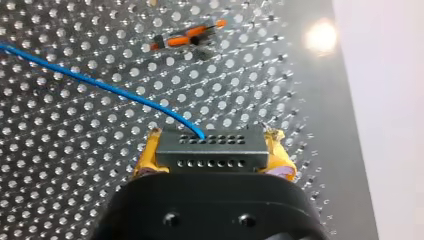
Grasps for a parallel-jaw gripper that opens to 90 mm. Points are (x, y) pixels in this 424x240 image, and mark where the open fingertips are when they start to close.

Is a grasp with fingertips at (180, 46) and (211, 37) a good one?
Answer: No

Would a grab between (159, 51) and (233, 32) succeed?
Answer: Yes

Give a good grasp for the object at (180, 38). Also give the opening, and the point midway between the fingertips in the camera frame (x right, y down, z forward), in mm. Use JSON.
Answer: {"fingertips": [[189, 13], [201, 65]], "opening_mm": 31, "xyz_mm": [-10, -52, 184]}

